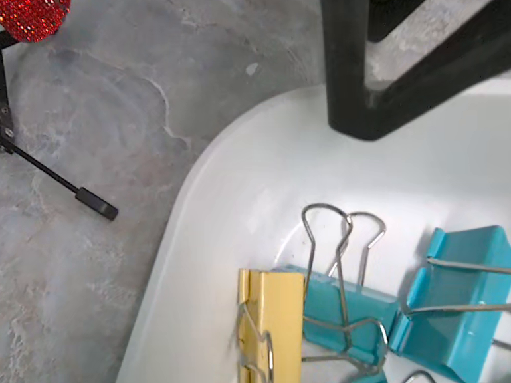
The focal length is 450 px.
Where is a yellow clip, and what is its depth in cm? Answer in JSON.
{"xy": [271, 293], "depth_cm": 17.7}
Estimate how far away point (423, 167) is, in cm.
17.0
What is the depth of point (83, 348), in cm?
23.2
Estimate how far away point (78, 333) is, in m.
0.236
